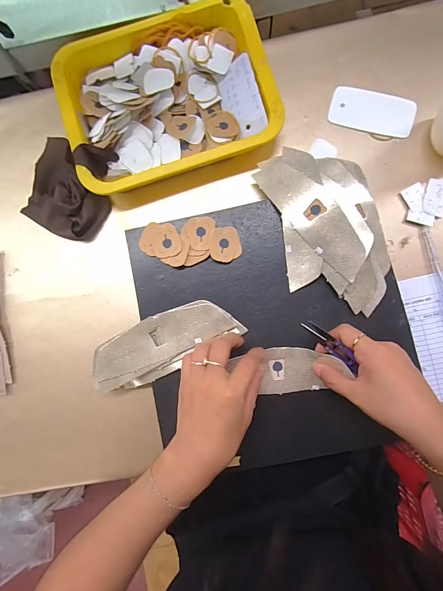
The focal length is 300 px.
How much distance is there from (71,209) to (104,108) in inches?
5.20

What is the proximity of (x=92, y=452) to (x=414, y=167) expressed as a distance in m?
0.542

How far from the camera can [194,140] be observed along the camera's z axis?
369 mm

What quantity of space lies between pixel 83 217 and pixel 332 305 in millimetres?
327

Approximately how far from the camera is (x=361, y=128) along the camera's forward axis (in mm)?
381

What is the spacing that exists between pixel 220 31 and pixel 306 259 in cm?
31.3

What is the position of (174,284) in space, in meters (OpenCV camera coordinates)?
(-0.057, -0.013, 0.362)

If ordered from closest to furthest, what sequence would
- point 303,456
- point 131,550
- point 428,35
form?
1. point 131,550
2. point 303,456
3. point 428,35

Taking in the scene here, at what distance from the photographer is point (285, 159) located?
356 millimetres

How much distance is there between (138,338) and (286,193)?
0.794 feet

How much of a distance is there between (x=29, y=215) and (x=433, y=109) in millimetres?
529

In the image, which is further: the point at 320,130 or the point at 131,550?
the point at 320,130

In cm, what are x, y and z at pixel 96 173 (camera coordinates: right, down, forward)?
(-15.2, -14.9, 36.3)

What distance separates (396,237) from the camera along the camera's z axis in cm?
37.1

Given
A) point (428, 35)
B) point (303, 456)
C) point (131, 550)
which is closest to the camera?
point (131, 550)

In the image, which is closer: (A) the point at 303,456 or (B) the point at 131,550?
(B) the point at 131,550

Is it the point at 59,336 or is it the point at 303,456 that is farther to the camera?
the point at 59,336

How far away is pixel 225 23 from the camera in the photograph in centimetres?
37.6

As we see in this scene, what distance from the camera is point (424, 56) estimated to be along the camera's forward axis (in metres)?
0.379

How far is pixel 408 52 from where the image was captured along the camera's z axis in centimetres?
38.1

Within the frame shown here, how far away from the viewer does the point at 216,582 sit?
21.5 cm

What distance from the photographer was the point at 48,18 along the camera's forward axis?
386 millimetres

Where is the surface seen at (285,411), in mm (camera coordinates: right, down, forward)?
(73, 132, 342)
